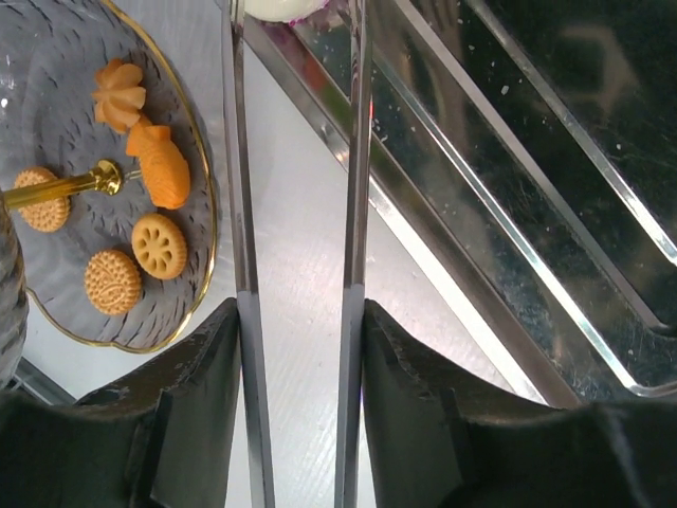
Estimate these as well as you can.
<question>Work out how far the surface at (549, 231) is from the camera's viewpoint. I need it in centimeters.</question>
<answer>It's roughly 20.6 centimeters from the lens.</answer>
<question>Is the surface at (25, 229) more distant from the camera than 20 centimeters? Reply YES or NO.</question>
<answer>YES</answer>
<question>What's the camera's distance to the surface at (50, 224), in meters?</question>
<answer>Looks like 0.325 meters.</answer>
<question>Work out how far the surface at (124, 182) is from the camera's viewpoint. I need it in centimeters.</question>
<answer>Estimated at 29.9 centimeters.</answer>
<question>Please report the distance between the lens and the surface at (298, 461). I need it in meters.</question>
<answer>Estimated at 0.323 meters.</answer>
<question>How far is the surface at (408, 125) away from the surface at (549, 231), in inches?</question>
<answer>They're about 3.1 inches apart.</answer>
